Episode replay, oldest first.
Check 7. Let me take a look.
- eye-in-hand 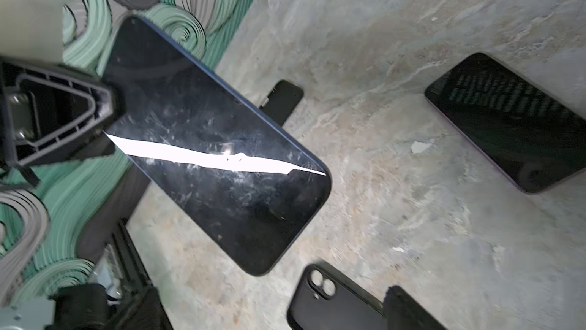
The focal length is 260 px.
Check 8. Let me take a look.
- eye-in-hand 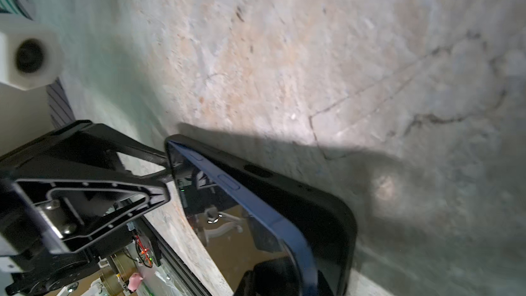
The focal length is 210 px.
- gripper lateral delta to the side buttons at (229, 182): 2.3 cm to the left
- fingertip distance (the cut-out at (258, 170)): 5.0 cm
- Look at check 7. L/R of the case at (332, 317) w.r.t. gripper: Right
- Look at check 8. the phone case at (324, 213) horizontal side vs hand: Right
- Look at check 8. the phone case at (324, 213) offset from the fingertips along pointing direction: 0.7 cm
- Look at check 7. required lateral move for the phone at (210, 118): Left
